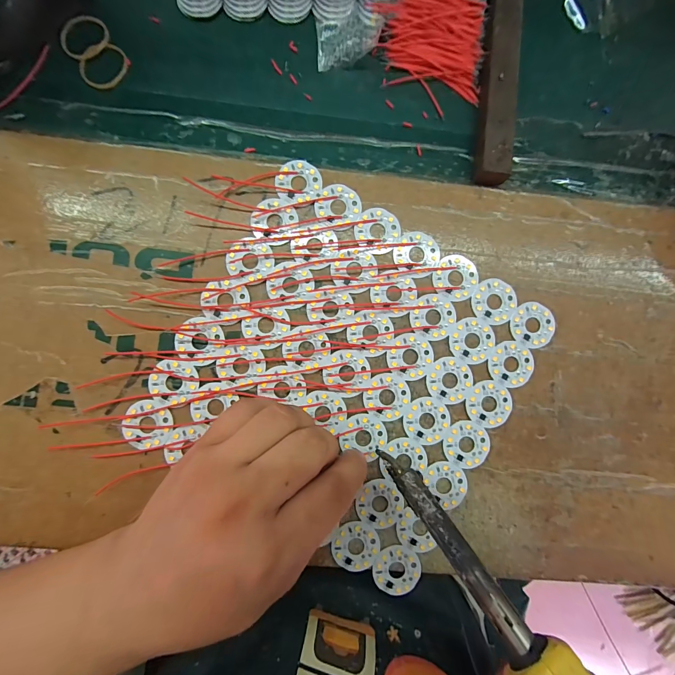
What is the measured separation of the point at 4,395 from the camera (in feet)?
0.681

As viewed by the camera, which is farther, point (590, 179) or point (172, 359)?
point (590, 179)

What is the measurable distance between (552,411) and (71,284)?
32.8 cm

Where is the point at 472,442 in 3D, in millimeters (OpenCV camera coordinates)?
(89, 70, 219)

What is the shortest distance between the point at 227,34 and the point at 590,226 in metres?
0.286

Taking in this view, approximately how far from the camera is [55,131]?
219 millimetres

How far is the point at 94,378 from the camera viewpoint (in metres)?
0.210

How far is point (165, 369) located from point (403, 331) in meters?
0.156

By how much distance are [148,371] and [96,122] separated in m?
0.171

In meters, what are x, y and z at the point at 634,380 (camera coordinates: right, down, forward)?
(0.205, 0.030, 0.228)

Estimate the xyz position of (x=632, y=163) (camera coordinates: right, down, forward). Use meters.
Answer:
(0.212, -0.125, 0.237)

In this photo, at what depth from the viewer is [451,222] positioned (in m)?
0.225

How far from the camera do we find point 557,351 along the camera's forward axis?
0.225 m

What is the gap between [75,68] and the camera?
22.2 centimetres

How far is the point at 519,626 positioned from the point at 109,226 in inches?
12.19

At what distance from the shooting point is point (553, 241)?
227mm

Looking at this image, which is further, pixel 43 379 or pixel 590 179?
pixel 590 179

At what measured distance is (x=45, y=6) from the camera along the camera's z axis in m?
0.218

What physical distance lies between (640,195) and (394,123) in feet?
0.602

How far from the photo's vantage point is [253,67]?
22.9cm

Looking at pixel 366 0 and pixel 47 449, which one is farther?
pixel 366 0
